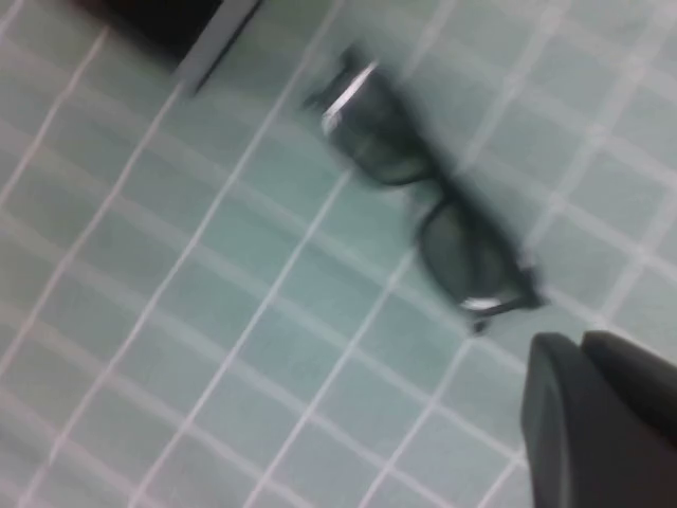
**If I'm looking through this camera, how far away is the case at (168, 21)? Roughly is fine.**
31 cm from the camera.

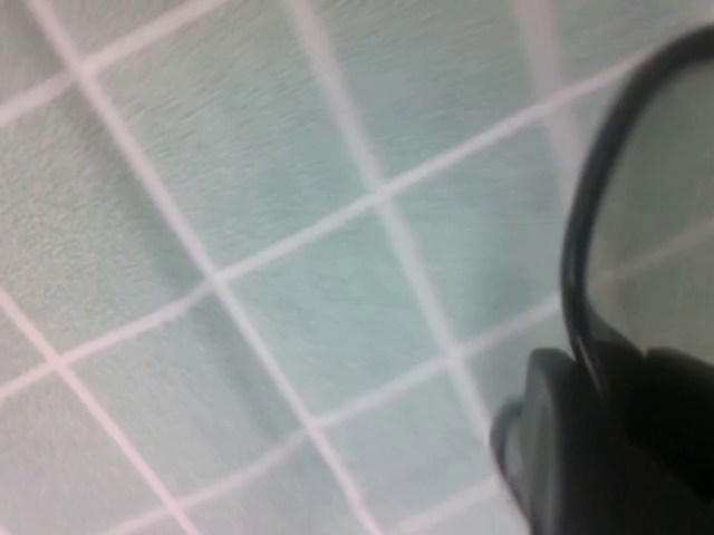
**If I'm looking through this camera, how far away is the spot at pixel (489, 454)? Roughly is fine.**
19 cm from the camera.

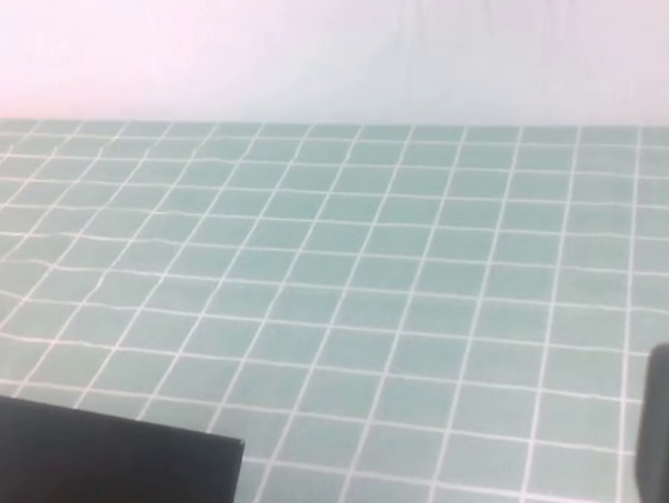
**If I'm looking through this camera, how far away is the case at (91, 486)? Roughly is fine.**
46 cm from the camera.

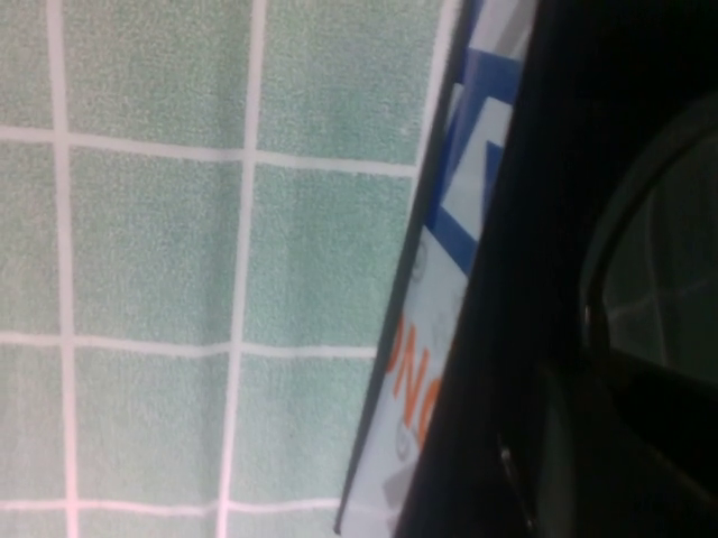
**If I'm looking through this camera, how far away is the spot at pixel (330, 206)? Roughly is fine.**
16 cm from the camera.

